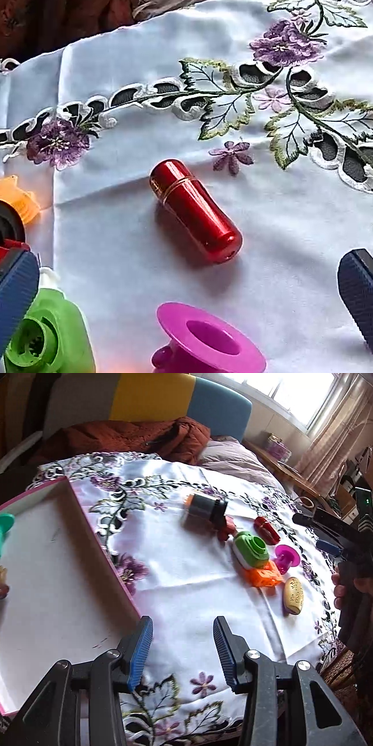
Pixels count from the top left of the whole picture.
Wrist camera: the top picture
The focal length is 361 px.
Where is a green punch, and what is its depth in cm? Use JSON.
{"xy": [50, 350], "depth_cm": 14.6}
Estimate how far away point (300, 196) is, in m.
0.213
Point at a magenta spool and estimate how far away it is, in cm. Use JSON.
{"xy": [202, 354], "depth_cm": 12.6}
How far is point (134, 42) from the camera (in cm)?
35.3
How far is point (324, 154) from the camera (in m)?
0.227
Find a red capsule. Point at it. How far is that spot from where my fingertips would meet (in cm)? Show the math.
Where the fingertips would meet: pixel (190, 244), depth: about 12.9 cm
Red capsule: pixel (196, 210), depth: about 19.8 cm
Forward = object depth - fingertip depth = 19.8 - 12.9 = 6.9 cm
Right of the fingertips: about 0.4 cm
Down from the fingertips: about 0.0 cm
Straight-line distance = sqrt(forward^2 + right^2 + down^2) = sqrt(6.9^2 + 0.4^2 + 0.0^2) = 6.9 cm
